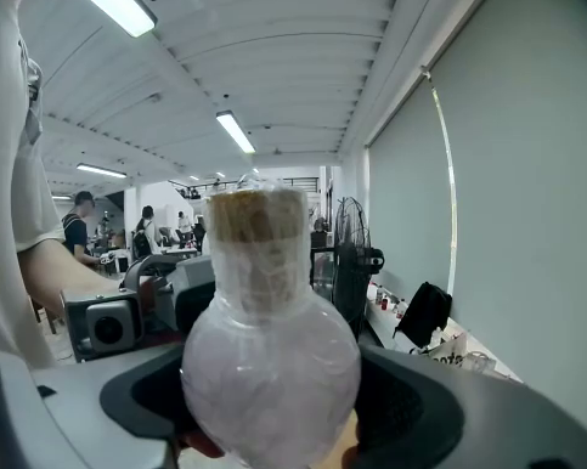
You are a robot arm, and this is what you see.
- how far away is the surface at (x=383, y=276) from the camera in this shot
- I'd estimate 234.7 cm.
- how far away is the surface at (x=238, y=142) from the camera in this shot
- I'd estimate 276.2 cm.
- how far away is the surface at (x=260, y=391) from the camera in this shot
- I'd estimate 5.8 cm.
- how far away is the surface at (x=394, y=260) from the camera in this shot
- I'd estimate 208.6 cm.
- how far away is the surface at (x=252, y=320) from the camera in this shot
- I'd estimate 7.2 cm.
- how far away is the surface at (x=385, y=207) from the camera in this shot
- I'd estimate 237.3 cm.
